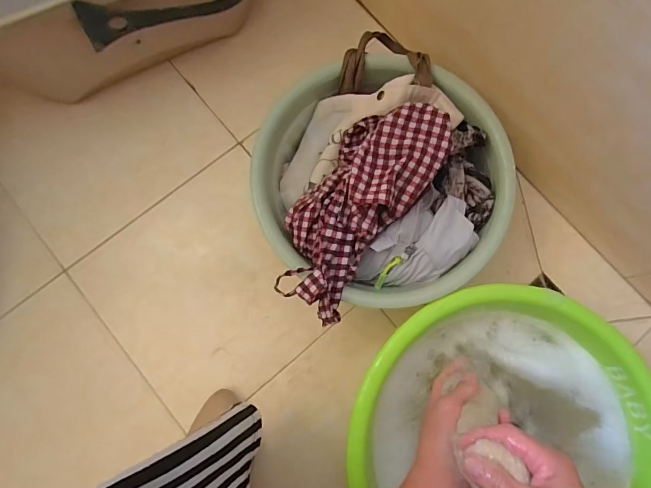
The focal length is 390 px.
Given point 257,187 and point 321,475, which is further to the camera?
point 321,475

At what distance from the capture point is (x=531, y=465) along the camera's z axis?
0.30m

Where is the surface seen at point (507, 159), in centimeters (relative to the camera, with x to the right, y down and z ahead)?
(22.2, -10.4, 45.4)

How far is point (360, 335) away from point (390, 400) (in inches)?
4.28

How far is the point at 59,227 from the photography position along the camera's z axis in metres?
0.60

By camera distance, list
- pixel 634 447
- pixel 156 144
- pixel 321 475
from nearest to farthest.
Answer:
pixel 634 447 < pixel 321 475 < pixel 156 144

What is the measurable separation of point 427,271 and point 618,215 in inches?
10.28

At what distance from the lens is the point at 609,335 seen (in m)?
0.41

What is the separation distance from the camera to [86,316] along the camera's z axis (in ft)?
1.89

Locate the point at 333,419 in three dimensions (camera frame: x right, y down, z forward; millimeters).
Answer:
(13, 238, 529)

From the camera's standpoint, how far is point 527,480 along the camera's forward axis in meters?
0.30

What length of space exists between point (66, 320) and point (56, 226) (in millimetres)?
135

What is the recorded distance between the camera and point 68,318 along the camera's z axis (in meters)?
0.57

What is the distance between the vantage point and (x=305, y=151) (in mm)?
519

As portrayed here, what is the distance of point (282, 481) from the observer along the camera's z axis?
51.3 cm

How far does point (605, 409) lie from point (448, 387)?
19.0cm

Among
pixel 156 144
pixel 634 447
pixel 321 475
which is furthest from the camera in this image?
pixel 156 144

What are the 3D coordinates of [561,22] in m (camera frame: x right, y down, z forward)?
(0.235, -0.220, 0.364)

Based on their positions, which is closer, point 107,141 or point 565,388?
point 565,388

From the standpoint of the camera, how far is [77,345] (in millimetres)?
572

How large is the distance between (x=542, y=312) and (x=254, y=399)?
386 millimetres

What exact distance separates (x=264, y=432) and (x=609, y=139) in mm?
547

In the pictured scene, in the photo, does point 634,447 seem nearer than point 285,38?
Yes
